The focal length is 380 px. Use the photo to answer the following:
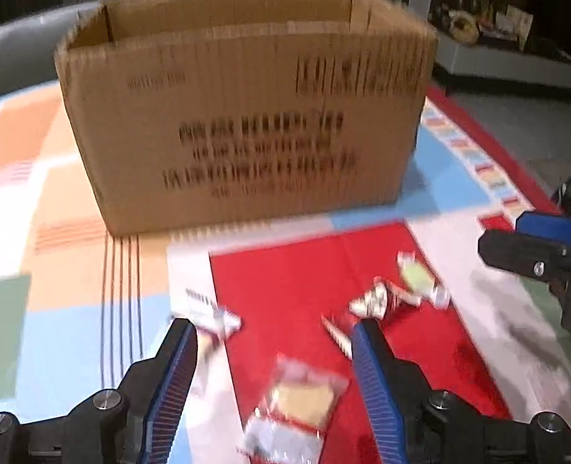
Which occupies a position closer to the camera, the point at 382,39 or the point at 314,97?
the point at 382,39

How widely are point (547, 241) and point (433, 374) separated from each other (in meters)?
0.116

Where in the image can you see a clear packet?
(295,408)

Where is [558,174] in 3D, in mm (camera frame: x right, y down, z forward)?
(1488, -307, 1672)

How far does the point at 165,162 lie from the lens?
0.233m

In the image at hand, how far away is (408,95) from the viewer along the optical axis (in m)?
0.230

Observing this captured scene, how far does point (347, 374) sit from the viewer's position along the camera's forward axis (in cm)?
21.2

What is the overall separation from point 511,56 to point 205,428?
102.71 inches

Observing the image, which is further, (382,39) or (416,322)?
(416,322)

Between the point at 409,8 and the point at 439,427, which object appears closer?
the point at 439,427

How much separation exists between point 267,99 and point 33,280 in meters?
0.217

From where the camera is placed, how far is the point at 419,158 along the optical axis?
1.210 ft

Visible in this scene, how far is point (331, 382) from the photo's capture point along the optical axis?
20.2 cm

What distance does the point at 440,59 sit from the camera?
204.5 centimetres

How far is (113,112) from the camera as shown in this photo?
0.647 ft

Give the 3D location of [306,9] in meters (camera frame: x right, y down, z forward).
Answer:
(0.021, -0.202, 0.304)

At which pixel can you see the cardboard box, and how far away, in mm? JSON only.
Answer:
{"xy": [242, 105], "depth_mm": 215}

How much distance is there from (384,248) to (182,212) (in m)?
0.152

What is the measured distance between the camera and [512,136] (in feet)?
6.215
